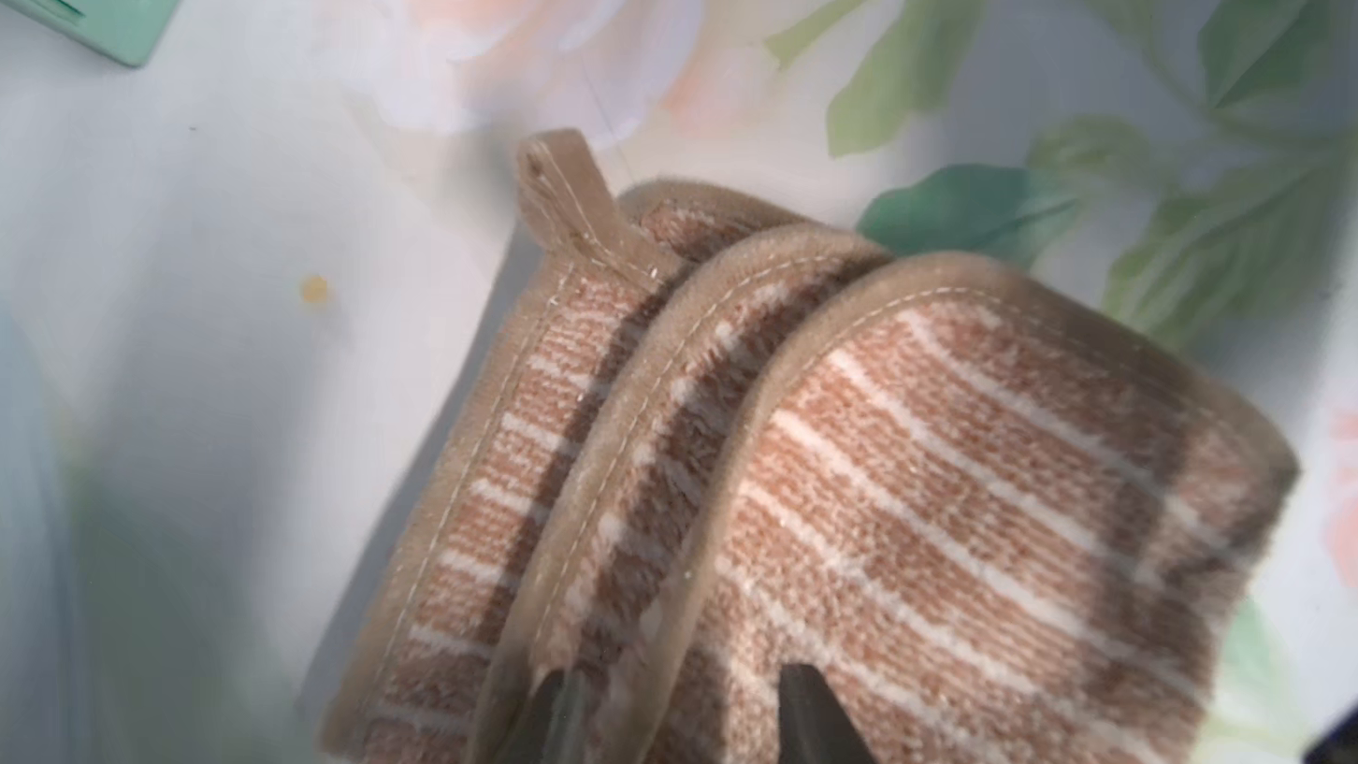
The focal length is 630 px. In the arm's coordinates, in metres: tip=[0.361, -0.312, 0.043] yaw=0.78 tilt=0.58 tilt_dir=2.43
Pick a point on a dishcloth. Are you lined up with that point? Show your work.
Dishcloth: at (984, 527)
Going straight down, the gripper lands at: (692, 614)
Error right in the picture ≈ 0.054 m
Error up in the picture ≈ 0.014 m
Picture right, in the arm's axes = (cos(yaw), sin(yaw)) = (cos(0.78), sin(0.78)) = (0.711, 0.703)
Picture up, in the arm's axes = (-sin(yaw), cos(yaw)) = (-0.703, 0.711)
Move = error right × picture right + error up × picture up = 0.054 × (0.711, 0.703) + 0.014 × (-0.703, 0.711) = (0.029, 0.048) m
Goal = tip + move = (0.361, -0.312) + (0.029, 0.048) = (0.390, -0.264) m
Distance to move = √(0.029² + 0.048²) = 0.056 m
Lined up (within 0.02 m)? 0.056 ≥ 0.02, so no
